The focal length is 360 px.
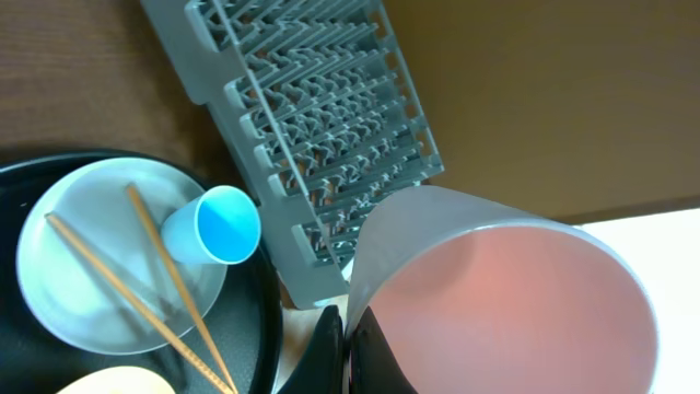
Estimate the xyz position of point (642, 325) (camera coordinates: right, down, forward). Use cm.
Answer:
(8.3, 3.6, 10.0)

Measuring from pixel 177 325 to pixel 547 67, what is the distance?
0.794 meters

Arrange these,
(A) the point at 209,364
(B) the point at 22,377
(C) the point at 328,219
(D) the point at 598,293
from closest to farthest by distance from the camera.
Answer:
1. (D) the point at 598,293
2. (B) the point at 22,377
3. (A) the point at 209,364
4. (C) the point at 328,219

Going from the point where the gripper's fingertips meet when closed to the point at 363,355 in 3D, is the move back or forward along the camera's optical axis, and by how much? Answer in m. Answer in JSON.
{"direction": "back", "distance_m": 0.029}

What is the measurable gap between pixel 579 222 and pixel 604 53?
1.197ft

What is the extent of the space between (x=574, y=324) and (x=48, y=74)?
45.0 centimetres

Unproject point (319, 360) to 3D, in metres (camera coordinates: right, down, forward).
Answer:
(-0.006, 0.030, 0.065)

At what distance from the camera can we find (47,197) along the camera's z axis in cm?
29.7

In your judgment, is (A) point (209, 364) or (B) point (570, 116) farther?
(B) point (570, 116)

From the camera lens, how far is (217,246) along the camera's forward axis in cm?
36.2

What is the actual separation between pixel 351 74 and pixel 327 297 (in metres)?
0.479

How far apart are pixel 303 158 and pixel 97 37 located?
0.296 m

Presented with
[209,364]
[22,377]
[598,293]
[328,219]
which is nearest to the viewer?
[598,293]

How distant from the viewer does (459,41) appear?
0.777 metres

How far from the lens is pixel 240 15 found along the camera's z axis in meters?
0.508

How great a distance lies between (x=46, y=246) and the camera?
0.982ft

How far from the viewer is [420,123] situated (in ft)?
2.706

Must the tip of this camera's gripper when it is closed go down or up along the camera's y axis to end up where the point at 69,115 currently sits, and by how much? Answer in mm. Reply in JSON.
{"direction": "up", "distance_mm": 113}

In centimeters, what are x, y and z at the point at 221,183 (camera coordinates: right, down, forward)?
(-16.8, -1.9, 46.0)

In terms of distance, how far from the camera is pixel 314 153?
625mm

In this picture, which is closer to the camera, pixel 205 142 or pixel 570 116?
pixel 205 142

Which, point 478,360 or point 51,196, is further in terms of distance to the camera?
point 51,196

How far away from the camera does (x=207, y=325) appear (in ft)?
1.305

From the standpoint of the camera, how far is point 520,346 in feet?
0.432

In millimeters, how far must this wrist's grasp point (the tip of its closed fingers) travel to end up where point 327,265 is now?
367

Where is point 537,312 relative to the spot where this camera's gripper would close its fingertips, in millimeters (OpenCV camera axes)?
(69, 8, 32)

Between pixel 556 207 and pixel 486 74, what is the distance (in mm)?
349
